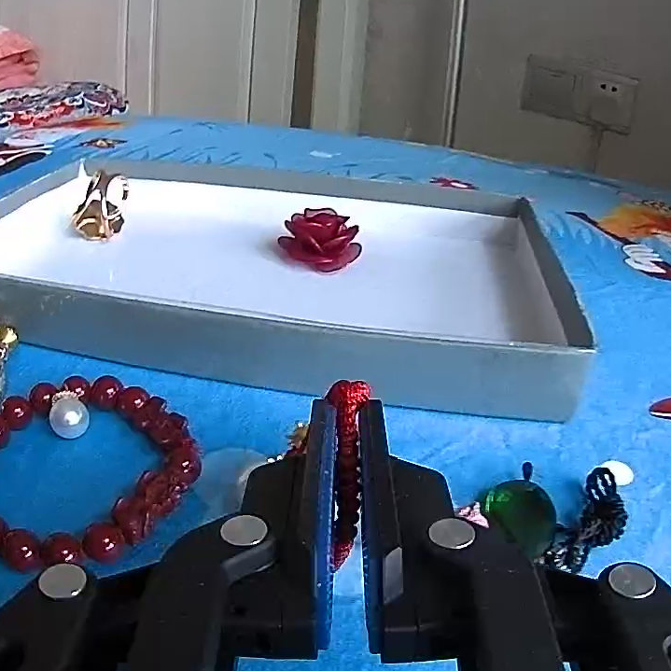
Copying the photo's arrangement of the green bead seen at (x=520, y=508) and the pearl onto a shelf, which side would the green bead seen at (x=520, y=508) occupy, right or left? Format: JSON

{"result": "right"}

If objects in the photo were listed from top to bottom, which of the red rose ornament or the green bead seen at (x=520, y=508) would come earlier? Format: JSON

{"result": "the red rose ornament"}

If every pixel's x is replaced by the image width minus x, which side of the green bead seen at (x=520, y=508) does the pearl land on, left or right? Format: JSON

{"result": "right"}

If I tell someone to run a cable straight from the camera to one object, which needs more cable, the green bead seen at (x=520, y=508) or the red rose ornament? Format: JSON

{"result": "the red rose ornament"}

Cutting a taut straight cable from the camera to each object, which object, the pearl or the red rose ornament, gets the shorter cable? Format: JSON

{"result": "the pearl"}

